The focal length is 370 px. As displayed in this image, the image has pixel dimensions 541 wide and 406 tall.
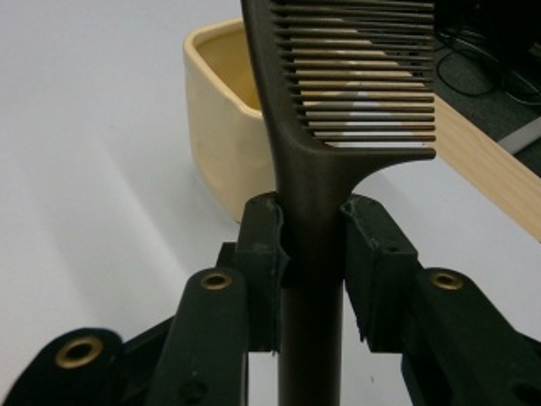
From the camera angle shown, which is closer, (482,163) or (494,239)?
(494,239)

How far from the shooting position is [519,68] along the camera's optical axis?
1.57m

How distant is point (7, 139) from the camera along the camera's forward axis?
11.28 inches

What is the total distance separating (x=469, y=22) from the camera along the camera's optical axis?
1.71 m

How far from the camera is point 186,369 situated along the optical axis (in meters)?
0.05

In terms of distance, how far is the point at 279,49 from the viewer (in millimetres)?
93

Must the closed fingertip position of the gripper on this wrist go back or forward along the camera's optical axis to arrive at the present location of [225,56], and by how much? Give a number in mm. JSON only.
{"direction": "forward", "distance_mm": 116}

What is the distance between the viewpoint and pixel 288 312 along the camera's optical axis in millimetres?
97

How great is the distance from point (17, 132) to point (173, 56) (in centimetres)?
15.4

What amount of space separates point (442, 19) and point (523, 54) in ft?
1.55

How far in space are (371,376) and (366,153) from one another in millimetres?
175

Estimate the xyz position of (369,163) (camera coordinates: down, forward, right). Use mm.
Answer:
(-10, 92, 25)

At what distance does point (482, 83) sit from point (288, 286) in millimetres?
1749

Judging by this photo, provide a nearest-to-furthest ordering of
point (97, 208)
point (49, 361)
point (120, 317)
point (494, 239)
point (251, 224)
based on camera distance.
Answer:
point (49, 361)
point (251, 224)
point (120, 317)
point (97, 208)
point (494, 239)

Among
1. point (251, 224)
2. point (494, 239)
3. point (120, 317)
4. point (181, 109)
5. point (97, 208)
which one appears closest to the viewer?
point (251, 224)

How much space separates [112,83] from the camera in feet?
1.09

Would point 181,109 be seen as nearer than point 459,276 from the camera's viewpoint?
No

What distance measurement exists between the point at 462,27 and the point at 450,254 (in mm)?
1844

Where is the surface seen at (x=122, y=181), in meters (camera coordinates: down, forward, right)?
(-0.016, 0.276, -0.110)

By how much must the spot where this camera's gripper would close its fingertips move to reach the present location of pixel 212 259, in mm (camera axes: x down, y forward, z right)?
(32, 137, -51)

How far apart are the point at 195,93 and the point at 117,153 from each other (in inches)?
4.58

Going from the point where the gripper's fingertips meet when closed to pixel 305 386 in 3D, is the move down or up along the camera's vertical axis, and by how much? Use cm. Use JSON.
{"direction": "down", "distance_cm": 4.4}

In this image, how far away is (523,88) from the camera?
150.5 cm

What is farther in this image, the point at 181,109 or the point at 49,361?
the point at 181,109

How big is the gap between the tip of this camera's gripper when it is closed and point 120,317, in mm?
162

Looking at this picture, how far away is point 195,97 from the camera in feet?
0.69

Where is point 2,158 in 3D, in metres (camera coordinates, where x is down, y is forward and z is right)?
(-0.033, 0.276, -0.199)
